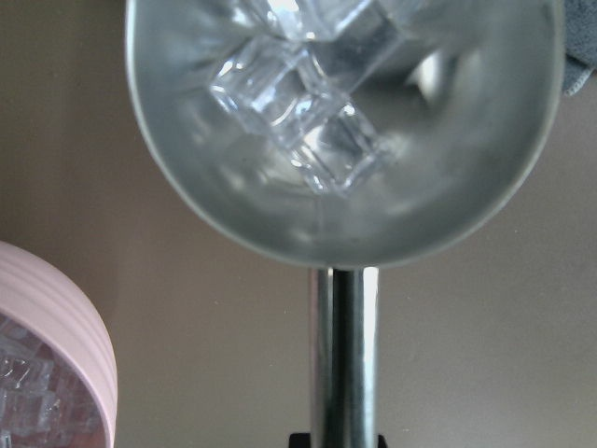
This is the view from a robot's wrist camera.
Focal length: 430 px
Query: Depth estimate for pixel x=447, y=329, please. Use centimetres. A rough figure will do.
Result: 34 centimeters
Query: Depth estimate for pixel x=537, y=182, please. Use centimetres. A rough figure will do.
Result: 29 centimeters
Query: Depth estimate for pixel x=430, y=131, please. Use centimetres. A rough figure will do.
Result: 10 centimeters
